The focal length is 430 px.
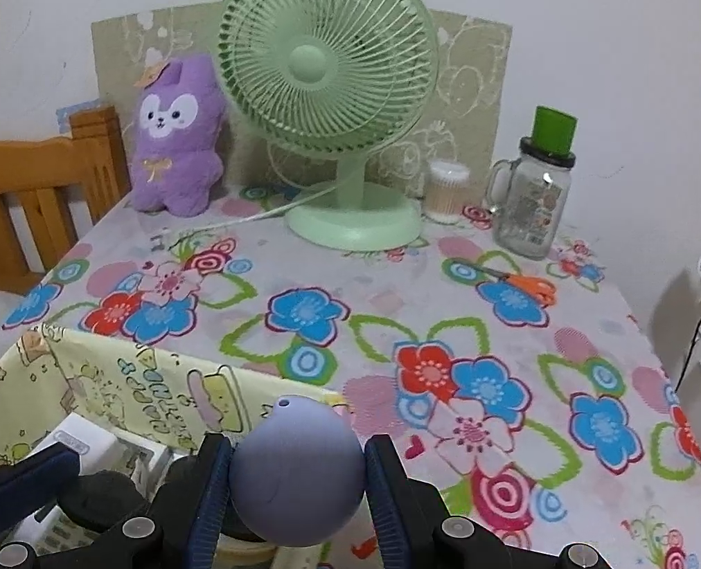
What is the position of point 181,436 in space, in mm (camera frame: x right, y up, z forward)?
(-98, -88, 223)

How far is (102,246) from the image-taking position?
46.7 cm

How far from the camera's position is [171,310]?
37.6 cm

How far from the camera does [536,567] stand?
6.7 centimetres

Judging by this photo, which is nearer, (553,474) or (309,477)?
(309,477)

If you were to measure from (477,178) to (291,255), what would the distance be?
0.318 m

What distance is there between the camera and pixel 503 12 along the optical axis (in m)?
0.468

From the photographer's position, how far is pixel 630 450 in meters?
0.282

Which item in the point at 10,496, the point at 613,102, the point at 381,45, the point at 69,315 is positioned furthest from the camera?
the point at 613,102

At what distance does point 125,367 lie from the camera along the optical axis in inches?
8.01

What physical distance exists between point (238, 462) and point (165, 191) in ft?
1.606

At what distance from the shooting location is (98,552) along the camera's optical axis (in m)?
0.057

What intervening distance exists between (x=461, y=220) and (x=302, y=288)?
0.282 meters

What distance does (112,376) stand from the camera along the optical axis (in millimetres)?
210

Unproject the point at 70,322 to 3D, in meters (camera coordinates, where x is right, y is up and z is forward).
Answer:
(-0.272, -0.031, 0.351)

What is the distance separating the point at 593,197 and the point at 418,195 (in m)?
0.296

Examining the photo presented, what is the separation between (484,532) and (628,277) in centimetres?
78.9

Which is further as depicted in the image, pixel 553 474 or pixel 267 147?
pixel 267 147

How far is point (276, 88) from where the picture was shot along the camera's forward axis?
1.178 feet

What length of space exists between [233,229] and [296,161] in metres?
0.164

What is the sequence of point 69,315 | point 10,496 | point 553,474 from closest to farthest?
1. point 10,496
2. point 553,474
3. point 69,315

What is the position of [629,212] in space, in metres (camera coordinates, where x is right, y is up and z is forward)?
(0.481, 0.138, 0.611)

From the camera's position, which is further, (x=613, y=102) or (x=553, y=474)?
(x=613, y=102)
